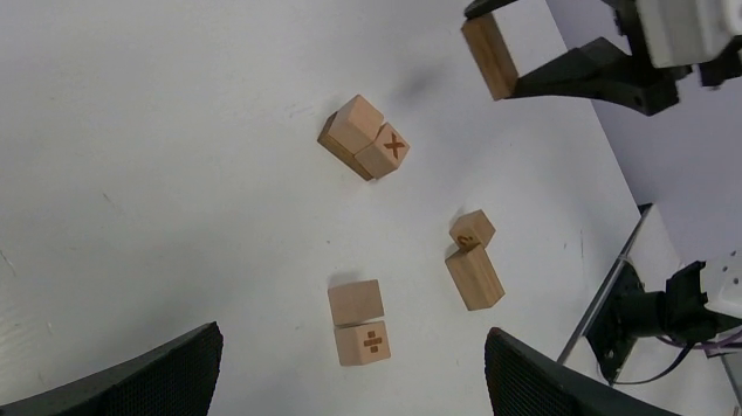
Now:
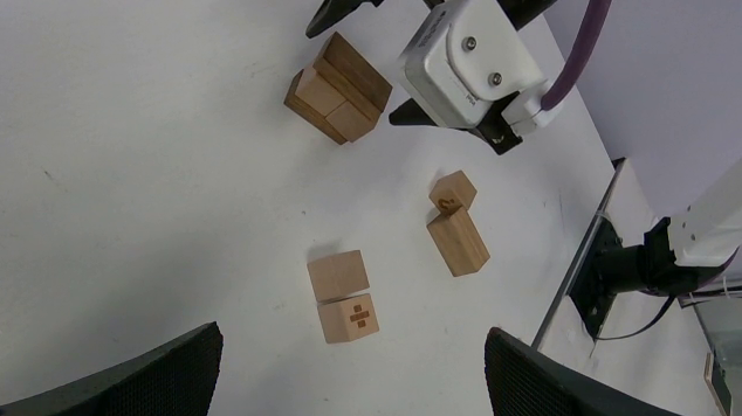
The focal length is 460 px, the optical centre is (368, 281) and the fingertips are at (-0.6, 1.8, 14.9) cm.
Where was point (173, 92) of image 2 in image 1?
[219, 127]
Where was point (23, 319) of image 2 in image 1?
[75, 323]
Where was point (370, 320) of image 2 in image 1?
[382, 346]
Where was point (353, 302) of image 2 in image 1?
[367, 328]
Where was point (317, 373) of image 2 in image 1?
[329, 393]
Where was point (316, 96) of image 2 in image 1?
[347, 136]
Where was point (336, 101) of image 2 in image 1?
[364, 141]
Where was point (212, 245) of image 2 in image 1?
[241, 267]
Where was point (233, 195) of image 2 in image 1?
[265, 222]
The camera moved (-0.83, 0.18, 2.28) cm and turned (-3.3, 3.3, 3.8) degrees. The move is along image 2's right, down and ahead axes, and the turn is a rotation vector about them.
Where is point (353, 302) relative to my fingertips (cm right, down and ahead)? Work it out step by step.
Same point in image 1: (367, 328)
Lens distortion: small
Corrected for the turn = (367, 328) rotated by (3.3, -3.3, -3.8) degrees = (343, 302)
Shift in x = 343 − 353 = -10 px
Pixels from centre = 343 − 368 = -25 px
Depth = (focal length × move right − pixels from centre × move ahead) ÷ shift = (460 × (-0.83) − (-25) × 2.28) ÷ (-10) = (-381.8 − (-57)) ÷ (-10) = -324.8 ÷ (-10) = 32.5 cm
Right of the camera = (x − centre x) × depth ÷ focal length = (353 − 368) × 32.5 ÷ 460 = -1.1 cm
Down from the camera = (y − centre y) × depth ÷ focal length = (302 − 281) × 32.5 ÷ 460 = 1.5 cm
Offset = (right, down, depth) − fingertips = (-1.1, 1.5, 32.5) − (-0.6, 1.8, 14.9) = (-0.5, -0.3, 17.6) cm
If I closed now, would that point be between the fingertips? no
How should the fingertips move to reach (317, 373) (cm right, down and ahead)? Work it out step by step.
Same point in image 1: (329, 393)
Lens distortion: small
Corrected for the turn = (329, 393) rotated by (3.3, -3.3, -3.8) degrees = (309, 369)
Shift in x = 309 − 317 = -8 px, too small to triangulate
Estimated depth ≈ 33.8 cm
Right of the camera = (x − centre x) × depth ÷ focal length = (317 − 368) × 33.8 ÷ 460 = -3.7 cm
Down from the camera = (y − centre y) × depth ÷ focal length = (373 − 281) × 33.8 ÷ 460 = 6.8 cm
Offset = (right, down, depth) − fingertips = (-3.7, 6.8, 33.8) − (-0.6, 1.8, 14.9) = (-3.1, 5.0, 18.9) cm
If I closed now, would that point be between the fingertips? no
